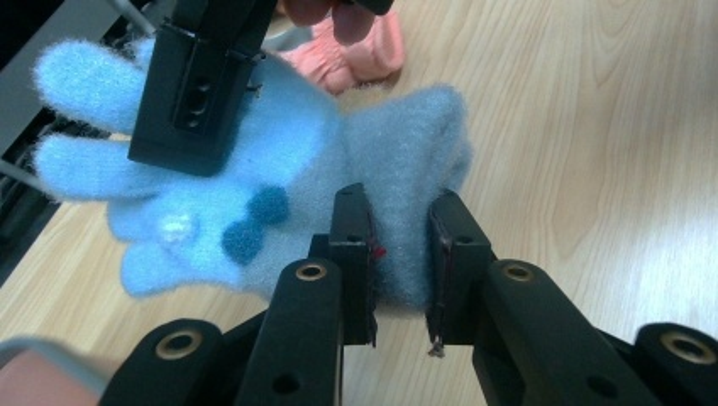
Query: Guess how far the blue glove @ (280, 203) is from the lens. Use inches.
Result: 4.1
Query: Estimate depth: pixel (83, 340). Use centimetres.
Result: 29.8
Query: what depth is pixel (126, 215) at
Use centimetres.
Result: 12.2
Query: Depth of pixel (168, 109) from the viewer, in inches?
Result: 3.7
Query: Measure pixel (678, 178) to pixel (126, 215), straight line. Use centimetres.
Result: 27.1
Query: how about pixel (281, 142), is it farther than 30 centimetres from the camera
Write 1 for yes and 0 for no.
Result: 0
